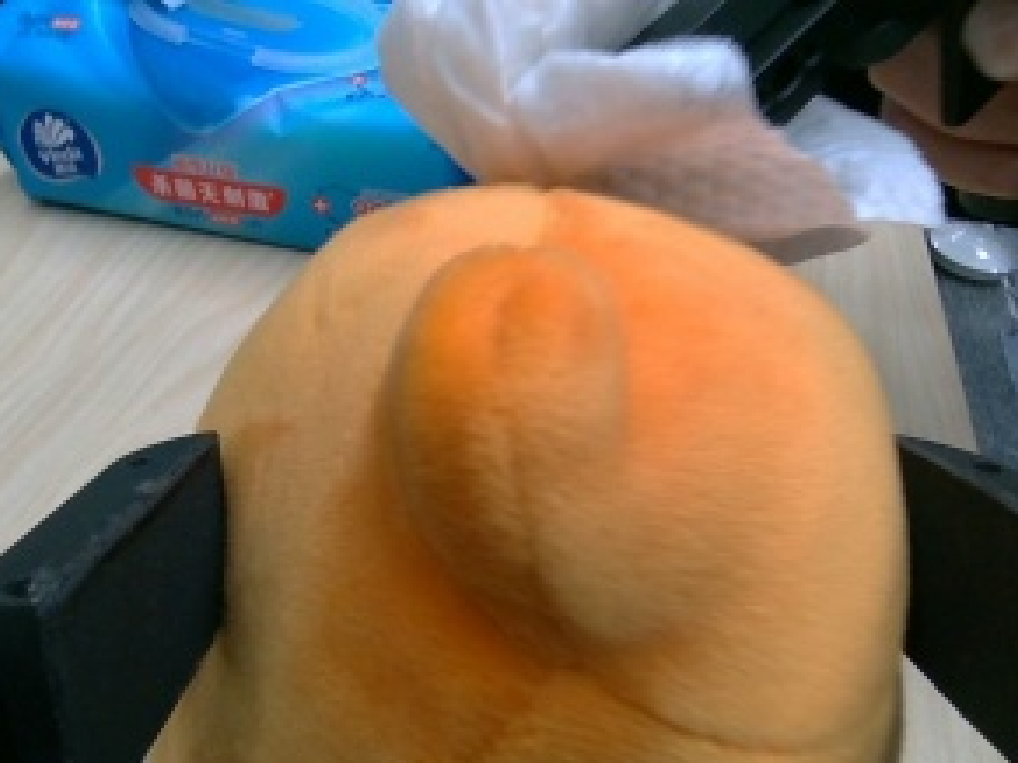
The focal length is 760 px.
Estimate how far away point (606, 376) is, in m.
0.07
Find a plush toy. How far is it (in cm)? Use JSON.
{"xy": [557, 642], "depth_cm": 6.8}
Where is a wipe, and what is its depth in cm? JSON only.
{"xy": [554, 110], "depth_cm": 9.1}
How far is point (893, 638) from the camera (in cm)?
7.4
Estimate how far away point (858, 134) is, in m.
0.10
